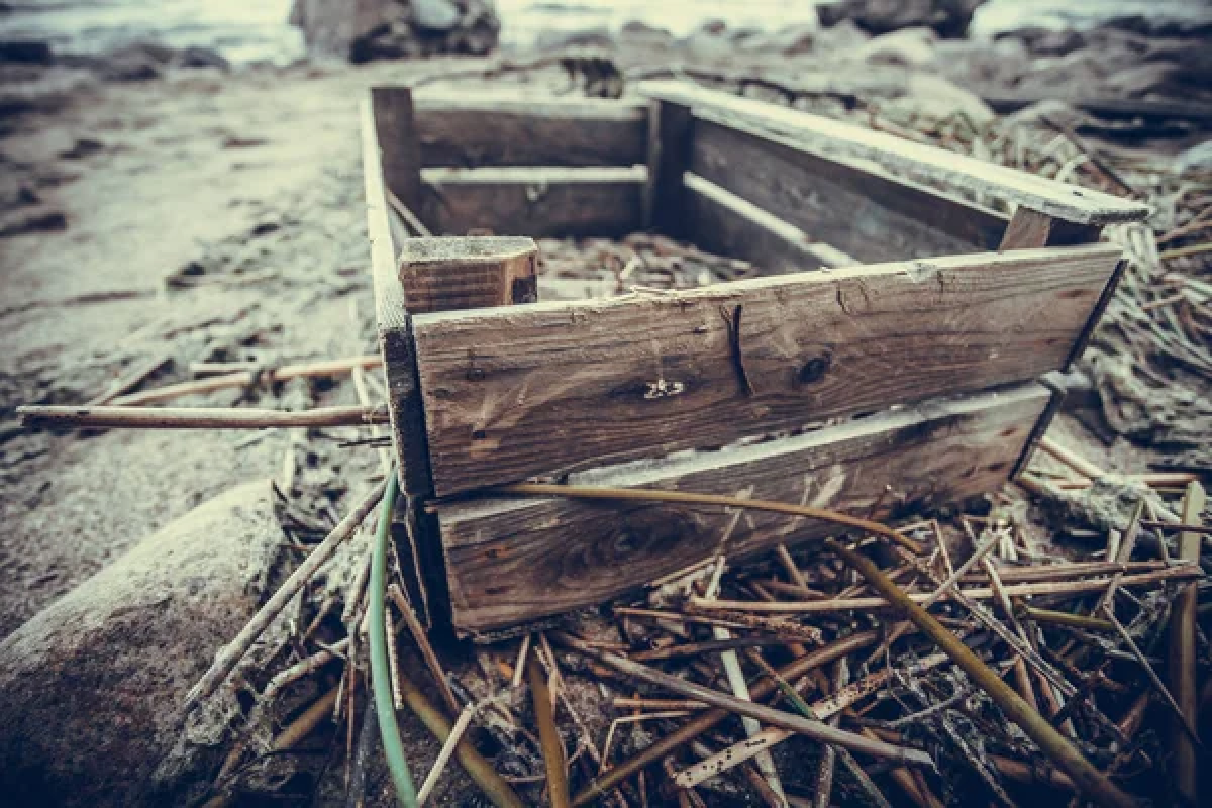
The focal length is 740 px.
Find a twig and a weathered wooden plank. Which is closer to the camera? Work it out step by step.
Twig: at (958, 592), depth ~ 41.4 cm
Weathered wooden plank: at (712, 372), depth ~ 36.3 cm
Comparison: 36.3 < 41.4
Closer to the camera: weathered wooden plank
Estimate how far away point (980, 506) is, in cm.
51.7
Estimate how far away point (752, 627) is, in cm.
41.8
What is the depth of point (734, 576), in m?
0.46
